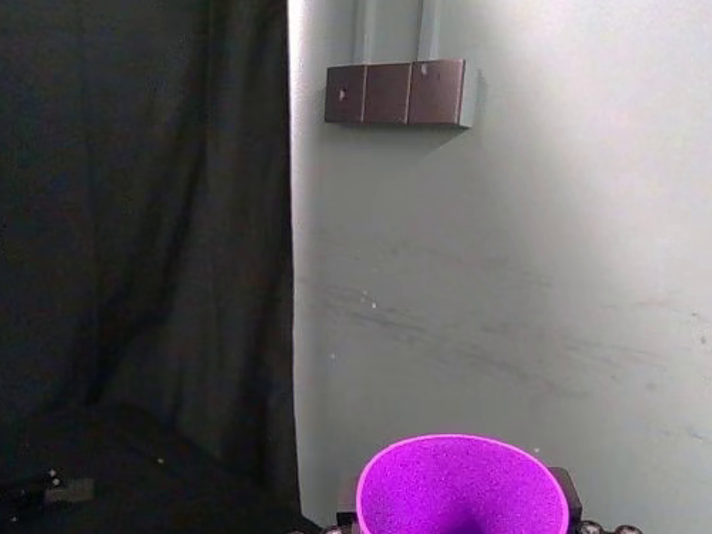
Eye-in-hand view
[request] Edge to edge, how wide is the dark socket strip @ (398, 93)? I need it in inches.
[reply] 4 in
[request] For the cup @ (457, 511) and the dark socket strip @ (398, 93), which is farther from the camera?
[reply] the dark socket strip
